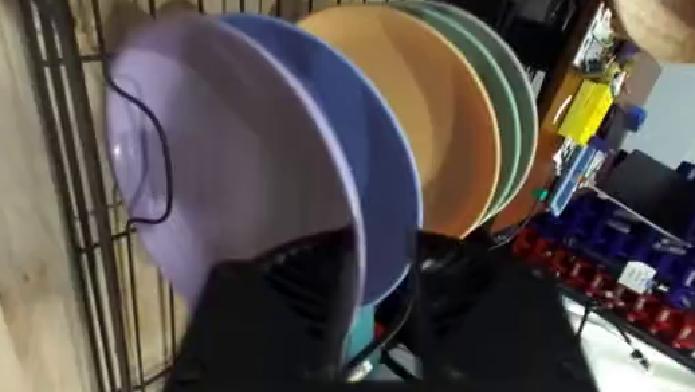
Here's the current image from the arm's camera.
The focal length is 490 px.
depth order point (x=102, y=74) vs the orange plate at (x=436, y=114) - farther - the orange plate at (x=436, y=114)
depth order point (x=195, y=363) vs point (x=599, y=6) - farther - point (x=599, y=6)
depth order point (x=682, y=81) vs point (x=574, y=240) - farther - point (x=682, y=81)
